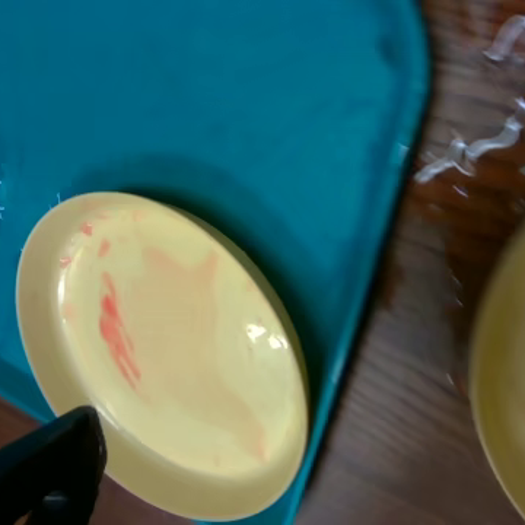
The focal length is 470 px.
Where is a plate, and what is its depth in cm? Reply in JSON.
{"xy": [161, 343], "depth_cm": 26.8}
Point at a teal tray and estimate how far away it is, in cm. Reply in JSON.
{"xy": [232, 108], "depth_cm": 20.3}
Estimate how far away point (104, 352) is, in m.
0.289
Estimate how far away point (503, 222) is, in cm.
17.5
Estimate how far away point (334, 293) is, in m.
0.211
